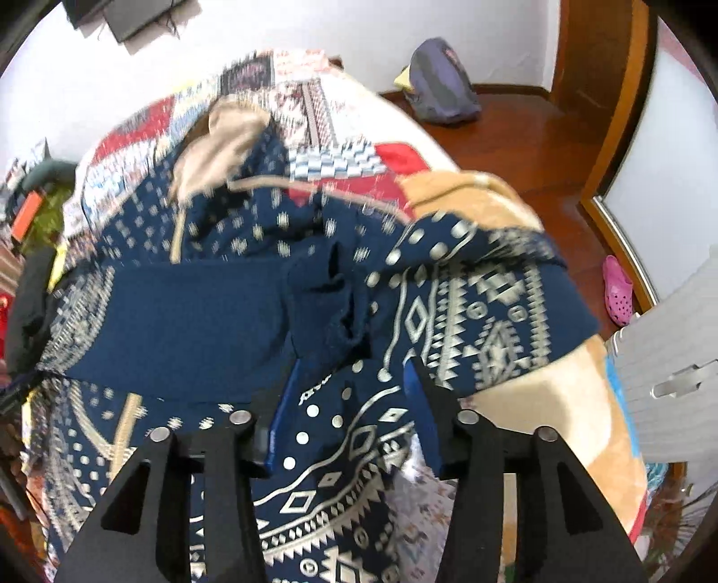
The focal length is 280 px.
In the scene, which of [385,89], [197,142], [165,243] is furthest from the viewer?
[385,89]

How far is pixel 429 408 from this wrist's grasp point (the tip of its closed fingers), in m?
0.055

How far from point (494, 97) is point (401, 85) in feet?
2.058

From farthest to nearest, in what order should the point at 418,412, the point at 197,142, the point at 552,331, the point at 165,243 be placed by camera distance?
the point at 197,142 → the point at 165,243 → the point at 552,331 → the point at 418,412

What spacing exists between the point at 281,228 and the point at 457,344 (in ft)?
0.525

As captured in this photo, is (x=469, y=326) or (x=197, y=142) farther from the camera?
(x=197, y=142)

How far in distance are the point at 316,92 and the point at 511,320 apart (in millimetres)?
472

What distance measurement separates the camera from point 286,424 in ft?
0.265

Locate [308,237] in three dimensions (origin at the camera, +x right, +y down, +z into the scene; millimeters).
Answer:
(-34, -48, 221)

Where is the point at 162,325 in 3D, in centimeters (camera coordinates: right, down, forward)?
(-17.2, 2.6, 20.9)

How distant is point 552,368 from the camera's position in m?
0.145

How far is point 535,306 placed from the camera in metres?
0.163

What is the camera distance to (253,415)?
7.5 centimetres

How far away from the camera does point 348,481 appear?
0.419ft

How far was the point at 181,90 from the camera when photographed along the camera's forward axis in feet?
1.604

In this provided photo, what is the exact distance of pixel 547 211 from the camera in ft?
2.508

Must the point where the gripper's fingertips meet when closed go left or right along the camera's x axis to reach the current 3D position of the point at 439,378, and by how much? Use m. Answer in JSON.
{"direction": "right", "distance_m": 0.050}

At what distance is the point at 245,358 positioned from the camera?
192mm

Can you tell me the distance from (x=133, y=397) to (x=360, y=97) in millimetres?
525

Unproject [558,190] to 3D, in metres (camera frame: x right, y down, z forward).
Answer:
(0.811, -0.415, 0.796)

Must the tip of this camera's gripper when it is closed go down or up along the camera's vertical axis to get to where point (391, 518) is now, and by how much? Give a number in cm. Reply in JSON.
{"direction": "down", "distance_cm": 8.0}

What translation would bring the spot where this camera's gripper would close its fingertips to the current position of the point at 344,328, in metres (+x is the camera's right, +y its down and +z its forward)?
(-0.005, -0.017, 0.035)

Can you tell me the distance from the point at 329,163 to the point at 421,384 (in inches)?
11.15

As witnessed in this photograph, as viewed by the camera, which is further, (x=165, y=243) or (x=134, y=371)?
(x=165, y=243)

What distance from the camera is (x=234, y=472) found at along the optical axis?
0.173ft

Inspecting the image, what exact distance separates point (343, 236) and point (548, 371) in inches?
6.93

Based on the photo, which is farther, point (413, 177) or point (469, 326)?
point (413, 177)
